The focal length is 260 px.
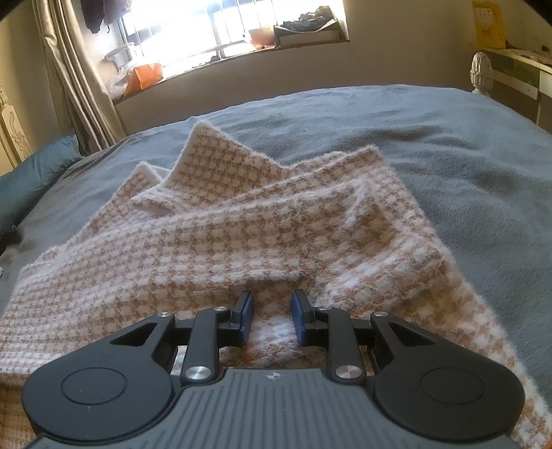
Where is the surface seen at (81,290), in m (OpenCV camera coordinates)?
(-0.168, 0.046, 0.172)

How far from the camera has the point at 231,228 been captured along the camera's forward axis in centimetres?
19.0

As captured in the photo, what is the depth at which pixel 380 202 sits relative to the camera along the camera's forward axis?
0.579 ft

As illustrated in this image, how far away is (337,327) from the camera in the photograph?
0.089m

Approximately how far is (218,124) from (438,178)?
1.494 feet

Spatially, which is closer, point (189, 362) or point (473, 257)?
point (189, 362)

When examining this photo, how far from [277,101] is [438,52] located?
1.063 meters

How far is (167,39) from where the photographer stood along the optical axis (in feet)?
4.873

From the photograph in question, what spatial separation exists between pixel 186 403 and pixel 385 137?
0.348 m

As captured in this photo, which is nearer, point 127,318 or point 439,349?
point 439,349

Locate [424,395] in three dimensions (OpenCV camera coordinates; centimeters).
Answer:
(3.5, 3.7, 4.4)

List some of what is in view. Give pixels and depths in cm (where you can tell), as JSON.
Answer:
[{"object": "grey-blue bed", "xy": [448, 145], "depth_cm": 26.6}, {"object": "white desk", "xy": [518, 69]}, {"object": "bright window", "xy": [234, 27]}]

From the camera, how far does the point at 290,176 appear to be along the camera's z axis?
0.244 m

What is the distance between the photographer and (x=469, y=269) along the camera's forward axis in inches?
5.55

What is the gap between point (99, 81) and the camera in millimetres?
1068

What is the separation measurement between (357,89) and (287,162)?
1.318ft

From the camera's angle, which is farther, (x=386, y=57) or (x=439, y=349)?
(x=386, y=57)

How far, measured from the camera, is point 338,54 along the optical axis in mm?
1009
